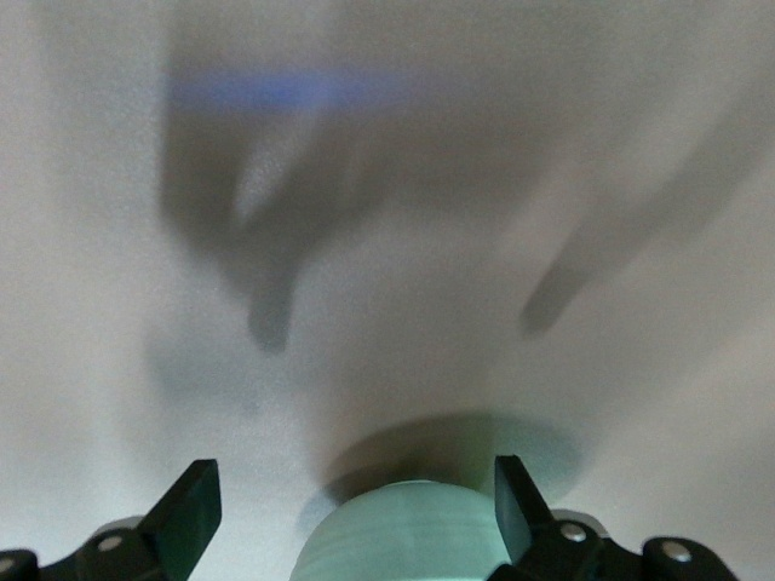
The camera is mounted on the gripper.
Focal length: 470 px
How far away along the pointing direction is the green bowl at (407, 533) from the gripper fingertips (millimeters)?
20
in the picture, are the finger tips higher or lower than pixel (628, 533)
higher
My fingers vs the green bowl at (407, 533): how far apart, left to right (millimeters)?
right by 18
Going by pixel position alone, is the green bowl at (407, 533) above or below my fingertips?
below
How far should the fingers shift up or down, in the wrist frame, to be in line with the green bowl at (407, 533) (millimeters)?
down by 40
